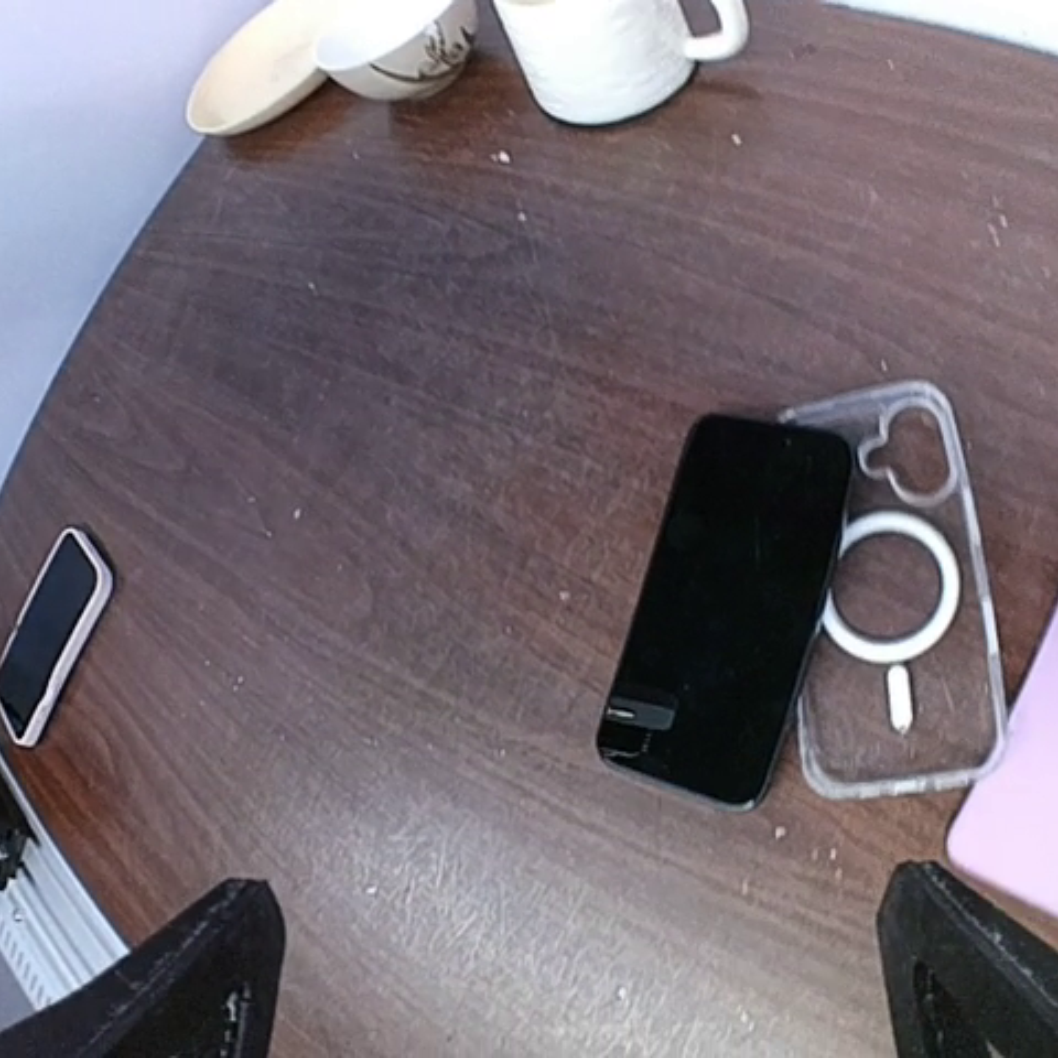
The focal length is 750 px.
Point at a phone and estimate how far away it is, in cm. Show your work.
Location: (728, 607)
Endpoints: (674, 786), (785, 426)
Apparent size = sqrt((785 - 674)**2 + (786 - 426)**2) = 377 px
Actual size ~ 14.3 cm
Depth = focal length * actual size / apparent size = 750 * 14.3 / 377 = 28.4 cm
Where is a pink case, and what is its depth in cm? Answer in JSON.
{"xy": [1048, 827], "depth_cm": 21.2}
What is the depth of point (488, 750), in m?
0.304
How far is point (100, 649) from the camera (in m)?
0.416
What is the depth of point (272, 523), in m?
0.386
